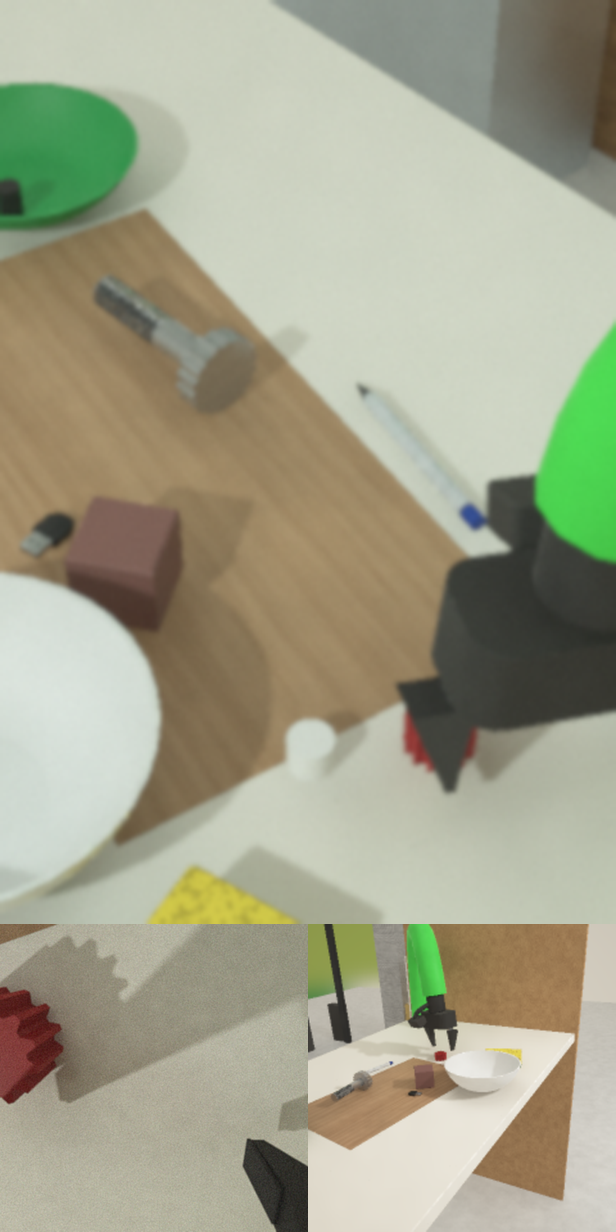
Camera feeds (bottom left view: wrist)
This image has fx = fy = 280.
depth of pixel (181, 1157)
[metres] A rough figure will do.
0.12 metres
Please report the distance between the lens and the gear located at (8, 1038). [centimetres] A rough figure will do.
8 centimetres
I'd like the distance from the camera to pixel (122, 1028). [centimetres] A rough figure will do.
10 centimetres
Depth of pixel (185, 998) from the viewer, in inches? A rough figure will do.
4 inches
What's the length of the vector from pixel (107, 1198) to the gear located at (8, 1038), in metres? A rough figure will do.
0.09 metres
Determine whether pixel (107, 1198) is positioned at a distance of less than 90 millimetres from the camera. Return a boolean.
false
